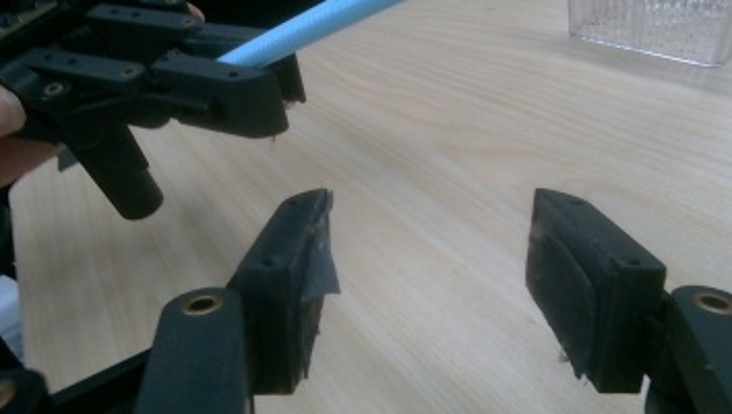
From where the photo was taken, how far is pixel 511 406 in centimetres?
15.8

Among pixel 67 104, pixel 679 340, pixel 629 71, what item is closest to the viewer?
pixel 679 340

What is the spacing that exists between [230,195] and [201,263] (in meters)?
0.053

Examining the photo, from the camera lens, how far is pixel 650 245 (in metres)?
0.182

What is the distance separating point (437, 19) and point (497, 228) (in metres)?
0.238

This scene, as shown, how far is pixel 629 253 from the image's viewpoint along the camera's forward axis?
7.1 cm

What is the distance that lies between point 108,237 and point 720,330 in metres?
0.321

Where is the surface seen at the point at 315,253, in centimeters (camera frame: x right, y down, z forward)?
(-1.0, 0.9, 8.7)

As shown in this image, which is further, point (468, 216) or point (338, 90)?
point (338, 90)

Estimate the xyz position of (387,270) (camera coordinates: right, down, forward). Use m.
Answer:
(0.011, 0.030, 0.215)

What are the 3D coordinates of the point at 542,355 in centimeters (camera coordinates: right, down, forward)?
(6.6, 5.5, 16.7)

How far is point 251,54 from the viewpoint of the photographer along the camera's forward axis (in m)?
0.137

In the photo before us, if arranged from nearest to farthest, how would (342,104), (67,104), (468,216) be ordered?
(67,104), (468,216), (342,104)

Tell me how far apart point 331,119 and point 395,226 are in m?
0.119

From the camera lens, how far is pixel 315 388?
0.610ft

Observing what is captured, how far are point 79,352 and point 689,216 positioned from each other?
0.975ft

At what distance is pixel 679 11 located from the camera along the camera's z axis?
0.766 ft

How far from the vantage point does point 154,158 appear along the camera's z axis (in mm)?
352

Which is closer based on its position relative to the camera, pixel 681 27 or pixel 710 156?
pixel 710 156

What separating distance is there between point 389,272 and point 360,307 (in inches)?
0.85

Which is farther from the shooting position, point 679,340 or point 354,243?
point 354,243

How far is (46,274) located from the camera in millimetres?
290

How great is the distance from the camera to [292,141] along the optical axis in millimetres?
312
